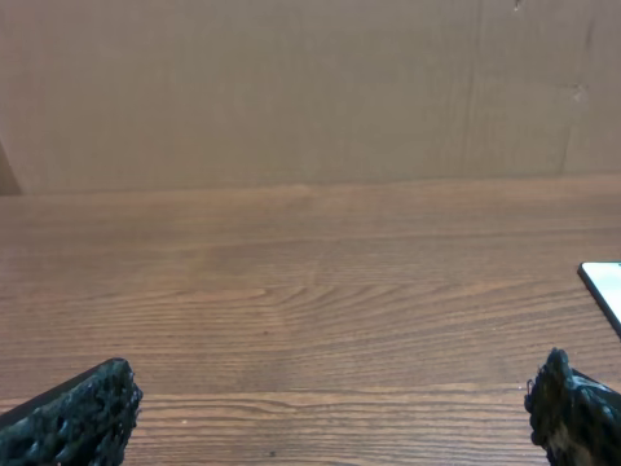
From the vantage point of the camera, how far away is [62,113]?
24.04 inches

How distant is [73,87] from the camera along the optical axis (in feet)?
1.943

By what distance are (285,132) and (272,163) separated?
0.167 feet

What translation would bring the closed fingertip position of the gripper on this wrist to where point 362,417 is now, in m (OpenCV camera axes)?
(0.029, 0.089, 0.182)

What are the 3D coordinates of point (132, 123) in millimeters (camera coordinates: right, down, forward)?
(-249, -154, 610)

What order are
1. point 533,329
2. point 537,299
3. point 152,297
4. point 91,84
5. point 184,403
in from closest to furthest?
point 184,403 < point 533,329 < point 537,299 < point 152,297 < point 91,84

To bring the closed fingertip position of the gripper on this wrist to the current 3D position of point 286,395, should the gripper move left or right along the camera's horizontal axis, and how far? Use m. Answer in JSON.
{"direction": "left", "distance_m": 0.023}

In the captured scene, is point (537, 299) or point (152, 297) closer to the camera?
point (537, 299)

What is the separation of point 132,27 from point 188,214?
0.245m

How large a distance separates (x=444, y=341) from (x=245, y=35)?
0.442 m

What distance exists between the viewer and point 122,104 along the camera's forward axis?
59.8cm

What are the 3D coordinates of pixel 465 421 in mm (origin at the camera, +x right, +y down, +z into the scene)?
(101, 123, 266)

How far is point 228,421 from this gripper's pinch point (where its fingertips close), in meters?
0.221

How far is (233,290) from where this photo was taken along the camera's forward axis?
1.357 feet

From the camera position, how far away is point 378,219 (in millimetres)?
513

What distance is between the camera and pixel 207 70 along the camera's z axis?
0.566 m

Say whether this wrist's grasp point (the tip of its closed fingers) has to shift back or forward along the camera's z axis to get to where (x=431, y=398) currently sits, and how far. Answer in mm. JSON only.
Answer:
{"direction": "forward", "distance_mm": 189}

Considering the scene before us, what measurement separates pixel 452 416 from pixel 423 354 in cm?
5.6

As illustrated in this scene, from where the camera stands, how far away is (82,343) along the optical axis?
0.368 metres

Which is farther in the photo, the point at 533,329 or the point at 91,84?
the point at 91,84

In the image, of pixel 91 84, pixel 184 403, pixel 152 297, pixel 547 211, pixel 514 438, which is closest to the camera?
pixel 514 438

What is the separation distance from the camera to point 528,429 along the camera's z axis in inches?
10.06

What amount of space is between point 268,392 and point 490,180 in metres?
0.448

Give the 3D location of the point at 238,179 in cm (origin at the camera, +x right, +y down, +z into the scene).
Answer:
(-10.6, -8.0, 63.7)

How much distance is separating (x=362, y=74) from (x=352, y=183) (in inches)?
5.93

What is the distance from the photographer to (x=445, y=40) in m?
0.523

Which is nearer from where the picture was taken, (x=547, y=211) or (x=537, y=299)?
(x=537, y=299)
